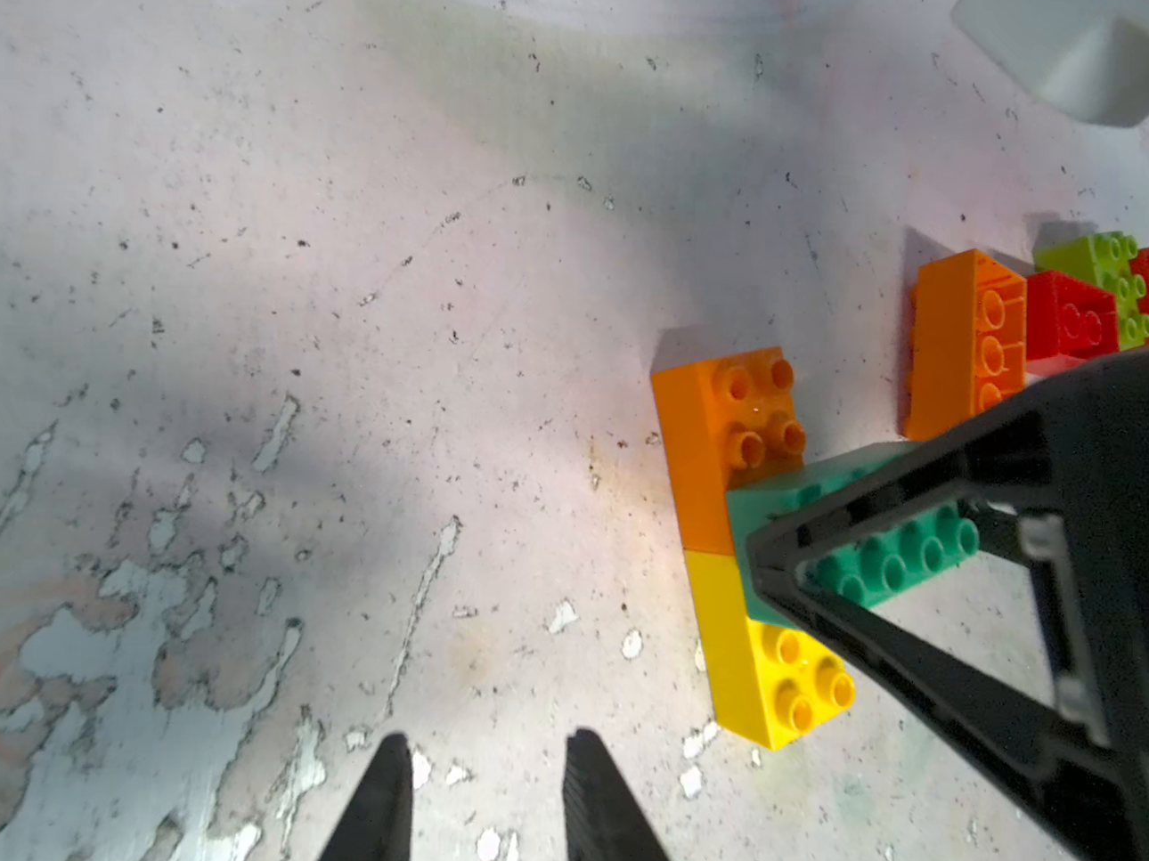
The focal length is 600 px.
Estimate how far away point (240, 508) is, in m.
0.126
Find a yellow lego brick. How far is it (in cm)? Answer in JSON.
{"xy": [778, 680], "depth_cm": 15.5}
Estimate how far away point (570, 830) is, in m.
0.093
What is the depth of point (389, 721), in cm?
13.4
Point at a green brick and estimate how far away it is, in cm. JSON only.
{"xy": [897, 557], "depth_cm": 13.7}
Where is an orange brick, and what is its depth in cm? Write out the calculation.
Pixel: (968, 298)
Endpoints: (913, 342), (1024, 351)
Apparent size = sqrt((1024 - 913)^2 + (351 - 342)^2) = 111 px
Real size: about 3.8 cm
Distance from the camera = focal length * real size / apparent size = 600 * 3.8 / 111 = 20.5 cm
